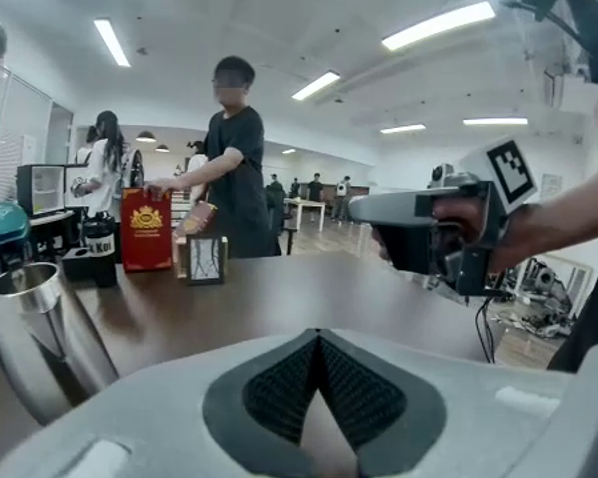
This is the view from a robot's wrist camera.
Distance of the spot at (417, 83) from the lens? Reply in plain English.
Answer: 2.82 metres from the camera.
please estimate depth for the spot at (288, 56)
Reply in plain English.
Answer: It's 2.96 metres away.
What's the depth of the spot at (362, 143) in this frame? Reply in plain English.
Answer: I'd estimate 5.41 metres.
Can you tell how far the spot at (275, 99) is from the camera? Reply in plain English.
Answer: 4.13 metres or so.
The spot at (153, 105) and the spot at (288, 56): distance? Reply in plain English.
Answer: I'd say 2.82 metres.
